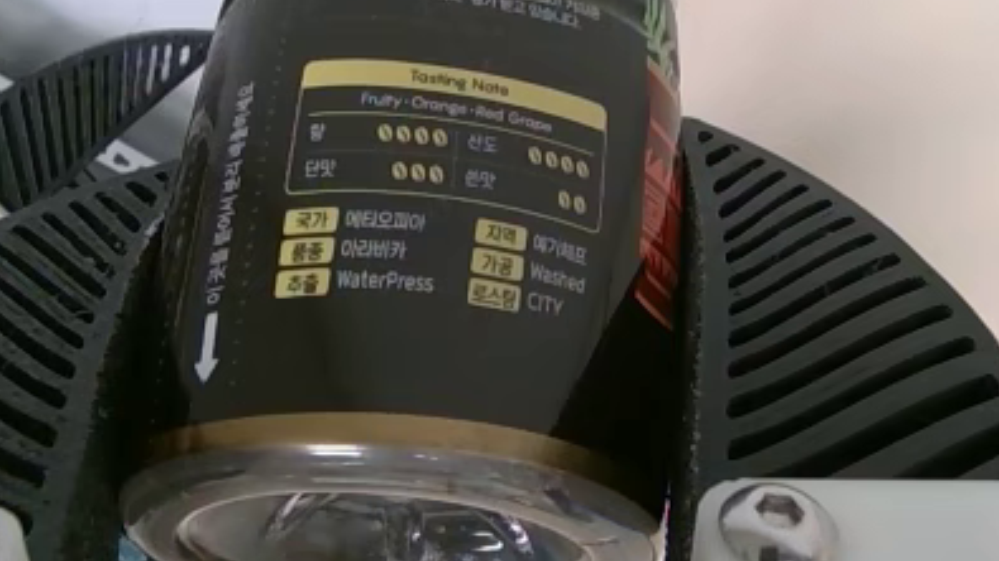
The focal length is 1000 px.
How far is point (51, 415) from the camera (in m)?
0.08
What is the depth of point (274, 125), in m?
0.10
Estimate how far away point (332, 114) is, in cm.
9.6
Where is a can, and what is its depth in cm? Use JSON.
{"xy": [418, 372], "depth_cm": 8.5}
